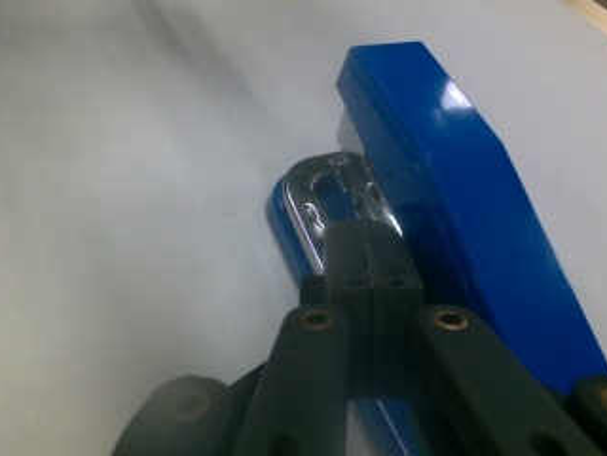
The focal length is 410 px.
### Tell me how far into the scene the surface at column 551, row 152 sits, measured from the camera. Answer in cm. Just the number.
18.3

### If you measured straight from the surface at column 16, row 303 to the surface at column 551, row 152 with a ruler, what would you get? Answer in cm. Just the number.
21.1

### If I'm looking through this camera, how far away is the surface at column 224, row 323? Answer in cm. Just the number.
11.8

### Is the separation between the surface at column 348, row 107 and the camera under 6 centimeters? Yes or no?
no

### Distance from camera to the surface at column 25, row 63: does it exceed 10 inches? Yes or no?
no

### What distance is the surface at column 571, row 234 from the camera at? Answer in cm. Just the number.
15.5

